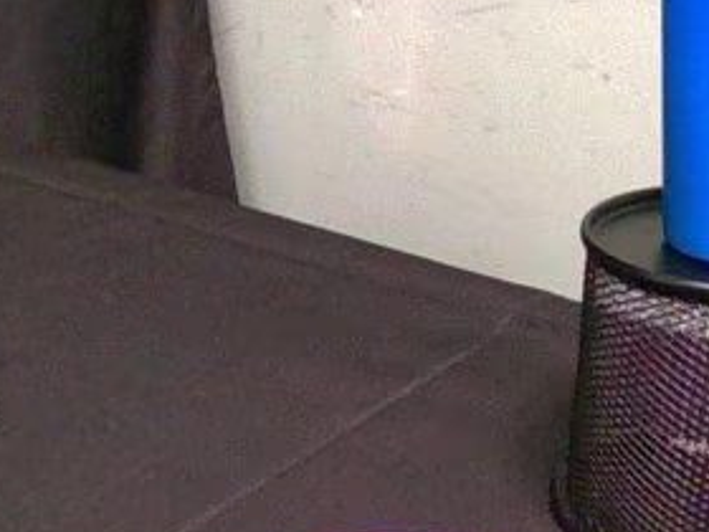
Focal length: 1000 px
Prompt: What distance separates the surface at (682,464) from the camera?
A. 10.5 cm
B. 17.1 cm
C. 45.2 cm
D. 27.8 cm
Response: D

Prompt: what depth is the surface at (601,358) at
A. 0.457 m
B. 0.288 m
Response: B

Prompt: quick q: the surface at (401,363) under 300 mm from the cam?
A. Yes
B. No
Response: B

